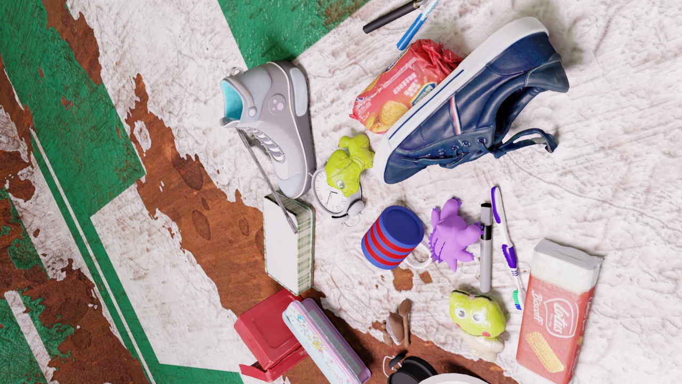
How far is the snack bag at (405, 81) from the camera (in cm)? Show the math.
Edge pixels: (361, 123), (442, 44)
Real size ≈ 15.3 cm
Size in the image = √((442 - 361)² + (123 - 44)²) = 113 px
Focal length ≈ 490 px
Depth = focal length × real size / size in the image = 490 × 15.3 / 113 = 66.3 cm
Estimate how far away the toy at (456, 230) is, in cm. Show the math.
Edge pixels: (454, 197), (454, 271)
Real size ≈ 10.9 cm
Size in the image = 271 - 197 = 74 px
Depth = focal length × real size / size in the image = 490 × 10.9 / 74 = 72.2 cm
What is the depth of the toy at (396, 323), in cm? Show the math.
Edge pixels: (407, 298), (404, 346)
Real size ≈ 8.6 cm
Size in the image = √((407 - 404)² + (346 - 298)²) = 48 px
Depth = focal length × real size / size in the image = 490 × 8.6 / 48 = 87.8 cm
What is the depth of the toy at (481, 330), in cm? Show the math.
Edge pixels: (454, 289), (494, 361)
Real size ≈ 12.5 cm
Size in the image = √((494 - 454)² + (361 - 289)²) = 82 px
Depth = focal length × real size / size in the image = 490 × 12.5 / 82 = 74.7 cm
